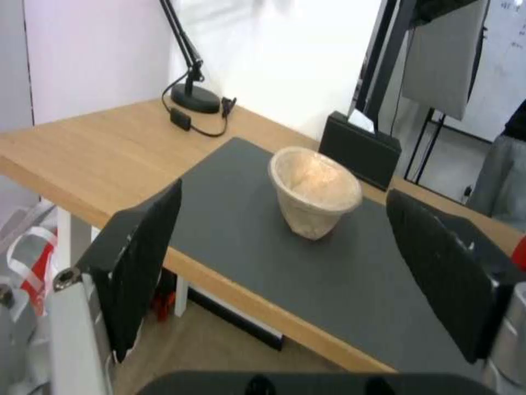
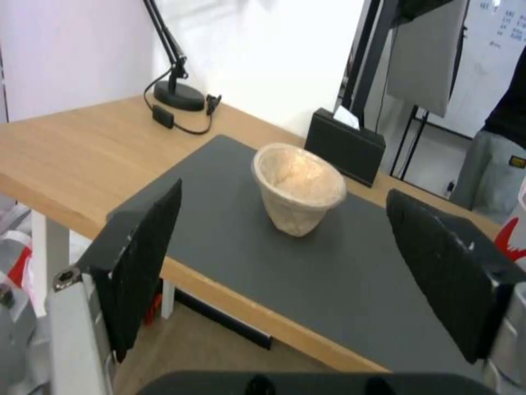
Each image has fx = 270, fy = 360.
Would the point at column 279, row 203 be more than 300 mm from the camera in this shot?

yep

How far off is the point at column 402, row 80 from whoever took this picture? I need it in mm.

1899 mm

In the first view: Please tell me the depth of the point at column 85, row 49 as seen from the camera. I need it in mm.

863 mm

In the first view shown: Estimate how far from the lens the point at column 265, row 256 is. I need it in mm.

377 mm

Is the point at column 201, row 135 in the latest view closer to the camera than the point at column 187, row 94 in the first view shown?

yep

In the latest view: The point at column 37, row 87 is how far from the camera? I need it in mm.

830 mm

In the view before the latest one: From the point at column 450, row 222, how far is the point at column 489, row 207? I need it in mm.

1549 mm

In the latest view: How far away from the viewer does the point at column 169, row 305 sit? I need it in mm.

1209 mm

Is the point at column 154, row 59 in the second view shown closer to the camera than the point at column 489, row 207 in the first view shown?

yep

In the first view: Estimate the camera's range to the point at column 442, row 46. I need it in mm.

1638 mm

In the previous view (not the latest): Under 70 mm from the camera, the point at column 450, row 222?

nope

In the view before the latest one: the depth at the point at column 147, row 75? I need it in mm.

1004 mm

